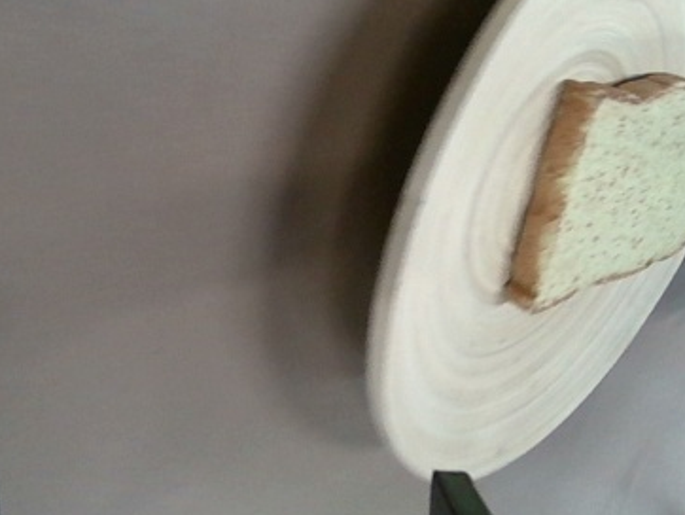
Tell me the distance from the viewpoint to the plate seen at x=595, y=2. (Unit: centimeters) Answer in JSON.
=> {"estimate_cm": 32.1}
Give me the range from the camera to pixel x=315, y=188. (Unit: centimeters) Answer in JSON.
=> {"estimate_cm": 27.6}
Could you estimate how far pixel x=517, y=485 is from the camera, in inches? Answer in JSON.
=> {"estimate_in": 23.4}
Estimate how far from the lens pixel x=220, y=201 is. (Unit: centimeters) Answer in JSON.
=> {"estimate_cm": 24.4}
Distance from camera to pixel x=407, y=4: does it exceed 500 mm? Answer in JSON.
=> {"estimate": false}
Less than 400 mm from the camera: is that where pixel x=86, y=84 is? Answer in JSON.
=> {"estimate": true}
